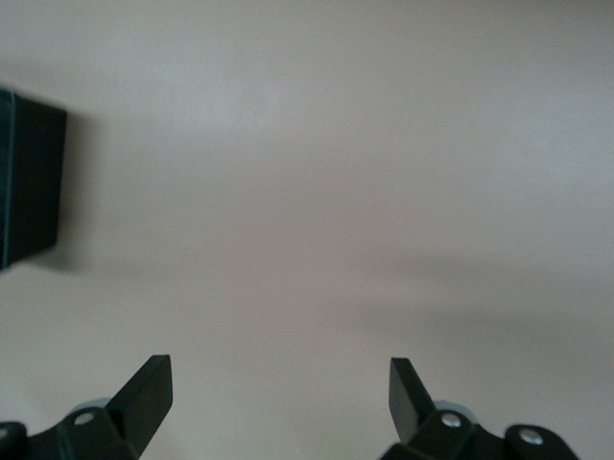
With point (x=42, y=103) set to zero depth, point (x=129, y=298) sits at 3.8 inches.
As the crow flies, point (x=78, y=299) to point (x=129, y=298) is 3.4 inches.
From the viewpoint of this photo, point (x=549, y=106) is 19.2 inches away.
